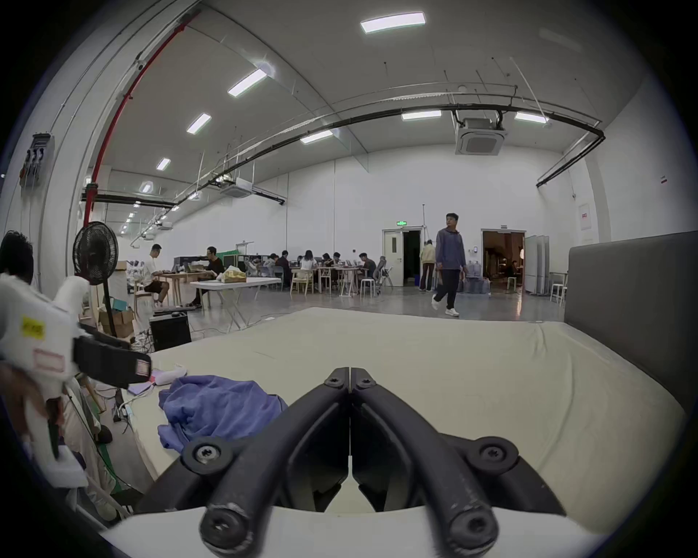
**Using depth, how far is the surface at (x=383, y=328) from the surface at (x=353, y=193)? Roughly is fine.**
It comes to 7.4 metres.

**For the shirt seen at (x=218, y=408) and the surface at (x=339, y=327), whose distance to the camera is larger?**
My answer is the surface at (x=339, y=327).

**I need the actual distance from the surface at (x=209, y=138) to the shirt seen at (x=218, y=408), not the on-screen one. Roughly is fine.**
Looks like 8.0 metres.

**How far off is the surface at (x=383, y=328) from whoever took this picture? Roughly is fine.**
The camera is 1.1 metres from the surface at (x=383, y=328).

